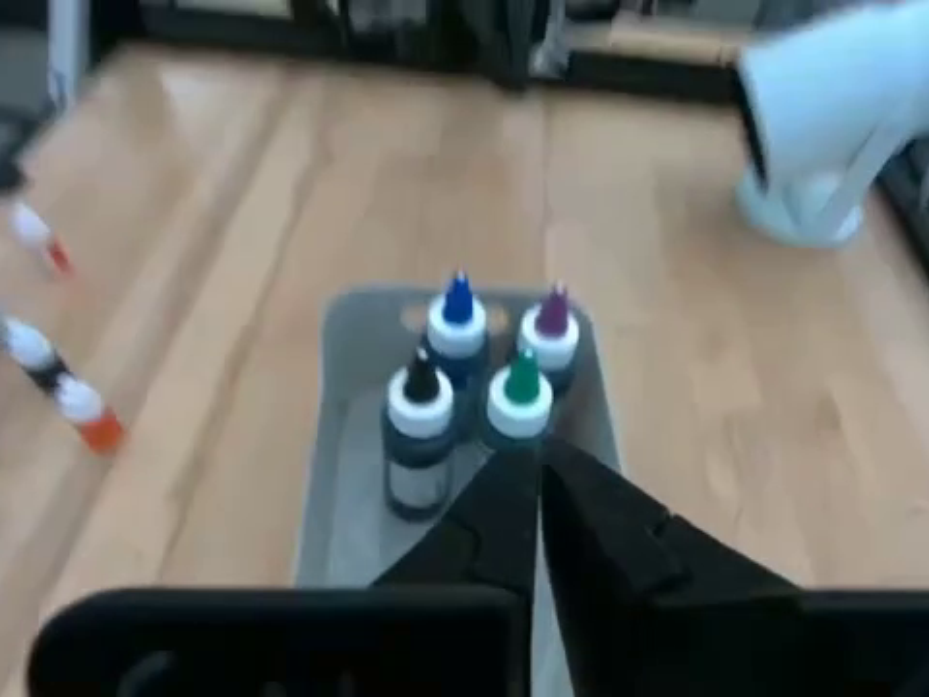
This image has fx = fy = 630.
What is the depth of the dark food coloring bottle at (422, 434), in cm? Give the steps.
Actual size ≈ 3.2 cm
Opposite edges: (382, 434), (455, 434)
Size in pixels = 455 − 382 = 73 px
Depth = focal length × actual size ÷ size in pixels = 630 × 3.2 ÷ 73 = 27.6 cm
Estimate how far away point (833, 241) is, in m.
0.499
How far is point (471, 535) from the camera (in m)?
0.070
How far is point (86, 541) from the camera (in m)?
0.309
